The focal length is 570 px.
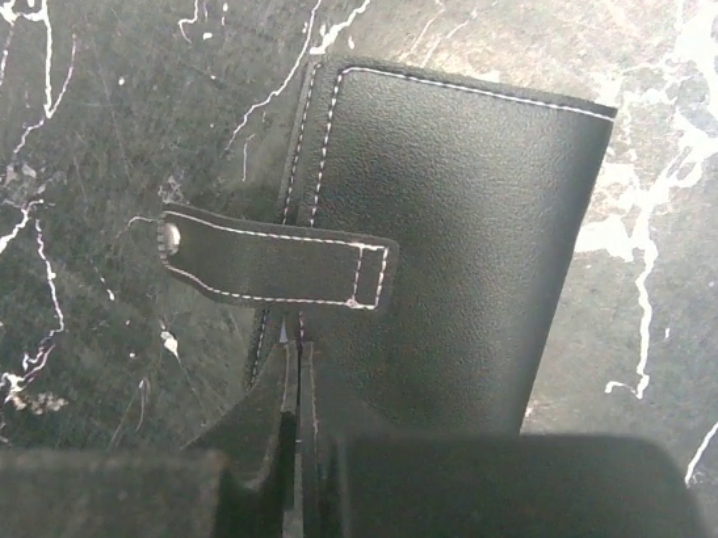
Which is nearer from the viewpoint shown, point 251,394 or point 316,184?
point 251,394

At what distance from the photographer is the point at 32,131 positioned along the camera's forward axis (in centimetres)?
16.9

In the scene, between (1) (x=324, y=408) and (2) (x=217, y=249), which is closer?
(1) (x=324, y=408)

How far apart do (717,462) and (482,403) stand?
2.79 inches

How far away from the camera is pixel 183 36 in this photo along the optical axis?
16.1 cm

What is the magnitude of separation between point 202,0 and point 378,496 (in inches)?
6.31

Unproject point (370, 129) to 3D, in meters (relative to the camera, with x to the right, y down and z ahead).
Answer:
(0.003, -0.035, 0.145)

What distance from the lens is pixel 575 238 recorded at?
0.160m

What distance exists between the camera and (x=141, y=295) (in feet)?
0.576

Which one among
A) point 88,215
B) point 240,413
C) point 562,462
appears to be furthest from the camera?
point 88,215

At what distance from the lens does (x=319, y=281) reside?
14.8cm

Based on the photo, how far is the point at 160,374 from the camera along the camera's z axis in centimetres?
18.0

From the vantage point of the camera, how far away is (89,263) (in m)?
0.175

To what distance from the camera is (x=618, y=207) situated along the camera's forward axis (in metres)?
0.161

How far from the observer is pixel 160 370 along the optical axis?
180 millimetres

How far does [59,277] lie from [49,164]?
0.036 m

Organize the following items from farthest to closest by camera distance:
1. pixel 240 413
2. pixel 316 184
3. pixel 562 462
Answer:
1. pixel 316 184
2. pixel 240 413
3. pixel 562 462

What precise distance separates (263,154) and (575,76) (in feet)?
0.285

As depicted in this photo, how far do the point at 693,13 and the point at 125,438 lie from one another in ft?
0.677

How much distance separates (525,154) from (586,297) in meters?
0.047

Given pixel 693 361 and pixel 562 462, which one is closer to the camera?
pixel 562 462

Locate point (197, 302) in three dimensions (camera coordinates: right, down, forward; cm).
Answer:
(-5.1, 1.1, 17.4)

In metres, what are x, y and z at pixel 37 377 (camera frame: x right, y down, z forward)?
(-0.110, 0.037, 0.184)
